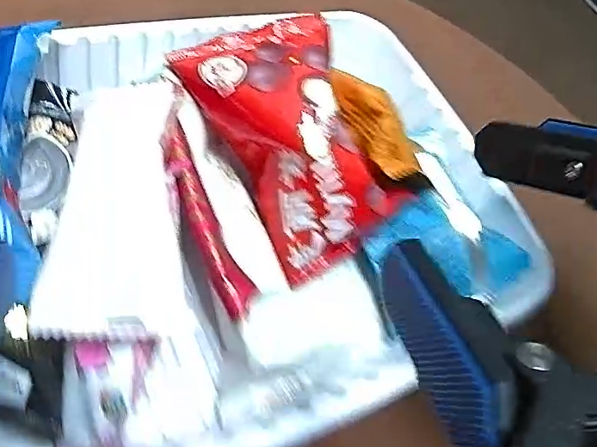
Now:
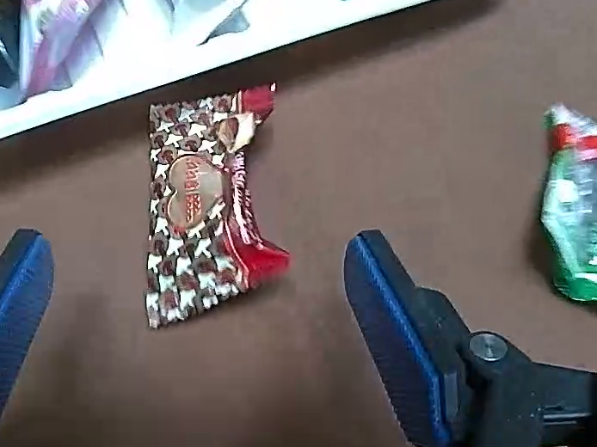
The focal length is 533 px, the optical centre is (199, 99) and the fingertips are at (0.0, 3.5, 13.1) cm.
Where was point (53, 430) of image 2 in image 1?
out of view
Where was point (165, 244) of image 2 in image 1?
out of view
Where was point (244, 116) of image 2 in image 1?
out of view
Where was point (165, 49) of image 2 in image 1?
[217, 411]
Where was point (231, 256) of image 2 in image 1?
out of view
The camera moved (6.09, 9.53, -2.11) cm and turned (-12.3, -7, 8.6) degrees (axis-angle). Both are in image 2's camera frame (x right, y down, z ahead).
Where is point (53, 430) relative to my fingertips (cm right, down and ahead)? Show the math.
Same point in image 1: out of view, so can't triangulate
Estimated depth ≈ 15.6 cm
Right of the camera ≈ -5.1 cm
Down from the camera ≈ 11.6 cm
From the fingertips = (right, down, depth) - fingertips = (-5.1, 11.6, 15.6) - (0.0, 3.5, 13.1) = (-5.1, 8.1, 2.5) cm
Is that point where the fingertips would close? no
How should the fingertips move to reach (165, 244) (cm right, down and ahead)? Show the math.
Same point in image 1: out of view, so can't triangulate
Estimated depth ≈ 18.7 cm
Right of the camera = (x - centre x) × depth / focal length = (165 - 199) × 18.7 / 533 = -1.2 cm
Down from the camera = (y - centre y) × depth / focal length = (244 - 99) × 18.7 / 533 = 5.1 cm
From the fingertips = (right, down, depth) - fingertips = (-1.2, 5.1, 18.7) - (0.0, 3.5, 13.1) = (-1.2, 1.6, 5.6) cm
Is that point where the fingertips would close? no
